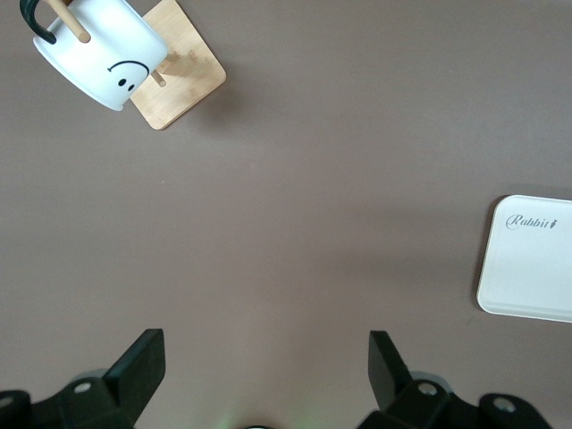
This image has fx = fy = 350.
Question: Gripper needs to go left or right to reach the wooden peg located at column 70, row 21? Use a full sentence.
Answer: Relative to the gripper, the wooden peg located at column 70, row 21 is on the left.

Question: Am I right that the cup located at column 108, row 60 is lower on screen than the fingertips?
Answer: No.

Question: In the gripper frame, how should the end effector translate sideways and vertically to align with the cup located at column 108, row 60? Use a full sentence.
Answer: The in-plane displacement from the gripper axis to the cup located at column 108, row 60 amounts to 6.3 inches left and 7.8 inches up.

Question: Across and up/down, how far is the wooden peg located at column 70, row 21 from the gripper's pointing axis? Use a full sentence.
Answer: The in-plane displacement from the gripper axis to the wooden peg located at column 70, row 21 amounts to 6.6 inches left and 8.3 inches up.

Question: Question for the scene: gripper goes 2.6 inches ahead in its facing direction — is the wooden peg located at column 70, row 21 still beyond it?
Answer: yes

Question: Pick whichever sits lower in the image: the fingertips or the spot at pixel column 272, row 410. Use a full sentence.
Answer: In the image, the spot at pixel column 272, row 410 appears lower than the fingertips.

